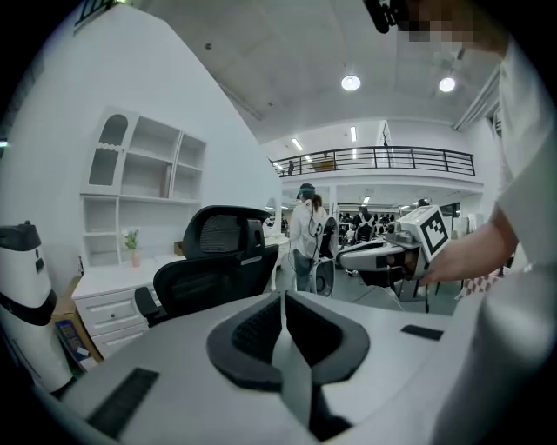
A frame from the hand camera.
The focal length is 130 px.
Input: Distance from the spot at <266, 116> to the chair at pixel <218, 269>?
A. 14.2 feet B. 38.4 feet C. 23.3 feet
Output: C
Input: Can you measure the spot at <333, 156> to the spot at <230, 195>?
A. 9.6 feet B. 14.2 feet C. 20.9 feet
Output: B
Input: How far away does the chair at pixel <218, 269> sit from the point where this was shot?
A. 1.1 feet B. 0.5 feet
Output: A
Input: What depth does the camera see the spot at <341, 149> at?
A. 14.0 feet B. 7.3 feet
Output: A
